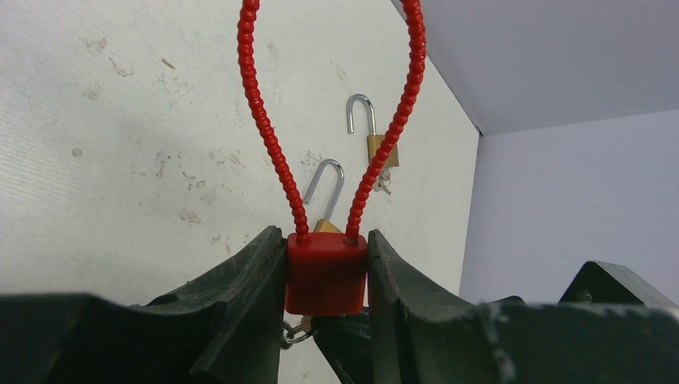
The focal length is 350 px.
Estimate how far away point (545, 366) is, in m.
0.029
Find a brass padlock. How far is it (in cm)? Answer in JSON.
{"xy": [321, 223], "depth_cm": 43.9}
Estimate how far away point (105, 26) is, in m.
0.275
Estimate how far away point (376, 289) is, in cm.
10.0
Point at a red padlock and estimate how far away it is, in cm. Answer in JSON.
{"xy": [326, 263], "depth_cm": 13.4}
